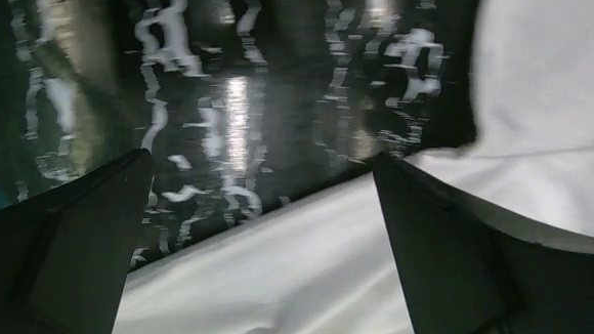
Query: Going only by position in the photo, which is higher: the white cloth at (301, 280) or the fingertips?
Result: the fingertips
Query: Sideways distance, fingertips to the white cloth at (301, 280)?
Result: 24 millimeters to the right
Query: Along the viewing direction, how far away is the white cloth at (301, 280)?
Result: roughly 265 millimeters
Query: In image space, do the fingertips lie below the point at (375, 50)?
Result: yes
